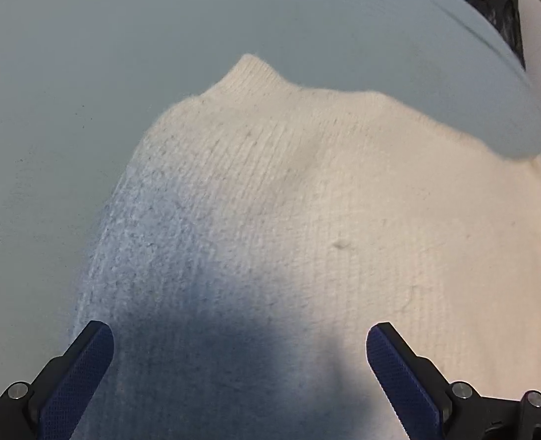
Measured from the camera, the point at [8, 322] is 132 mm away.
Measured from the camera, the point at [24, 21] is 194 mm away.
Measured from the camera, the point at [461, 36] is 432 mm away.
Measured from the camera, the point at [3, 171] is 155 mm away.
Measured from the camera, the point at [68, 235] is 162 mm away.
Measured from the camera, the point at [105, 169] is 178 mm away.
